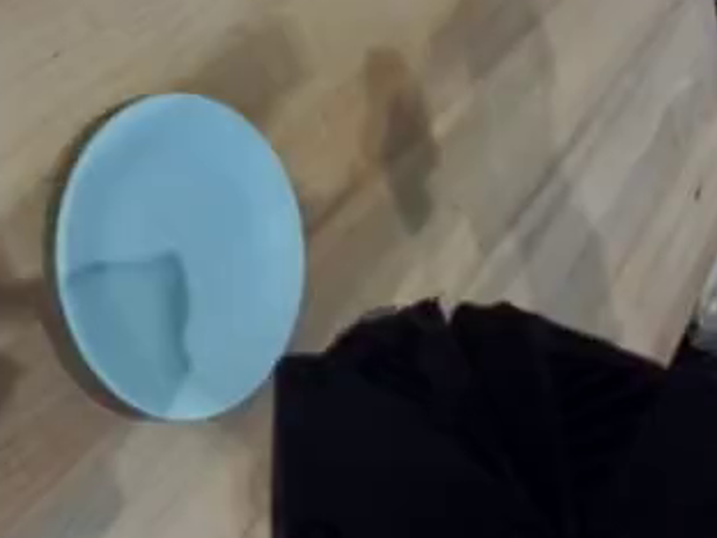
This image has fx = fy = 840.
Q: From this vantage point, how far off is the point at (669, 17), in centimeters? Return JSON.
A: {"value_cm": 72.2}
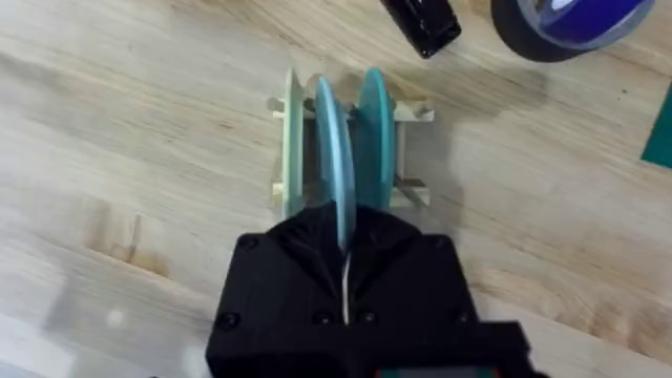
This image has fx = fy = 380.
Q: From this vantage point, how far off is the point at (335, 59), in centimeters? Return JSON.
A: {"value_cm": 31.1}
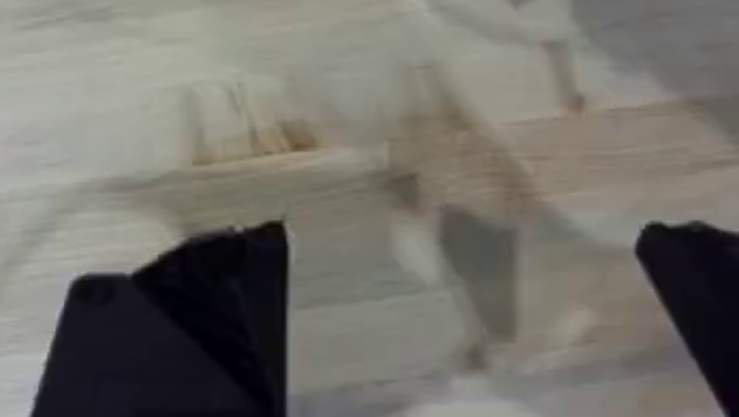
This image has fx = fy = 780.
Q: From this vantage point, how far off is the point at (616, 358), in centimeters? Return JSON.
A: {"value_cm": 48.2}
